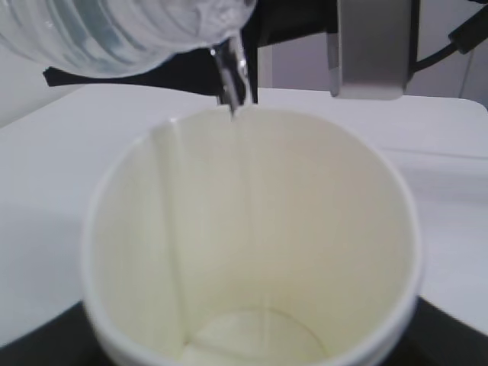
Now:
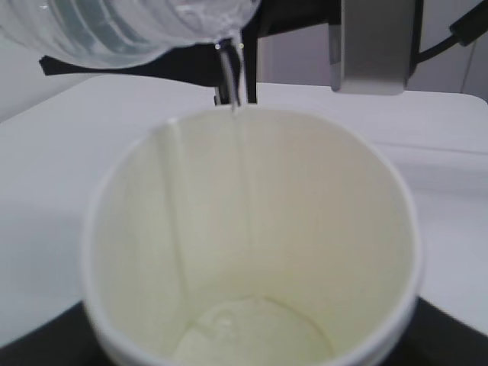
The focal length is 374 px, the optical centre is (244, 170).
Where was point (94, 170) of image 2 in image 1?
[93, 175]
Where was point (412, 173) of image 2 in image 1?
[412, 177]
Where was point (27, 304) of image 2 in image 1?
[24, 309]
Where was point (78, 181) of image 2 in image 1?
[78, 186]
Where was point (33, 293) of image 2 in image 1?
[32, 297]
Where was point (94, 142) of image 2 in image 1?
[94, 147]
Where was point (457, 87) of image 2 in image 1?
[455, 93]
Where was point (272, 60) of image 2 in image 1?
[271, 68]
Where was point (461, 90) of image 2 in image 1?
[460, 95]
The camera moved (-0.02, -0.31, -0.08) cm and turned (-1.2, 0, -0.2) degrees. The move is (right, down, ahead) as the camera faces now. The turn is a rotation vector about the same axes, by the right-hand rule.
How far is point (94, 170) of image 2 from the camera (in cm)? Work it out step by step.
Same point in image 1: (93, 175)
Lens distortion: small
Corrected for the turn = (93, 175) rotated by (1.2, 0, 0.2) degrees = (93, 167)
Shift in y = 167 - 170 = -3 px, too small to triangulate
Estimated depth ~ 36.4 cm
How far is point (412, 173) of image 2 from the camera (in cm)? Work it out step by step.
Same point in image 1: (412, 177)
Lens distortion: small
Corrected for the turn = (412, 177) rotated by (1.2, 0, 0.2) degrees = (412, 170)
Shift in y = 170 - 173 = -3 px, too small to triangulate
Estimated depth ~ 33.7 cm
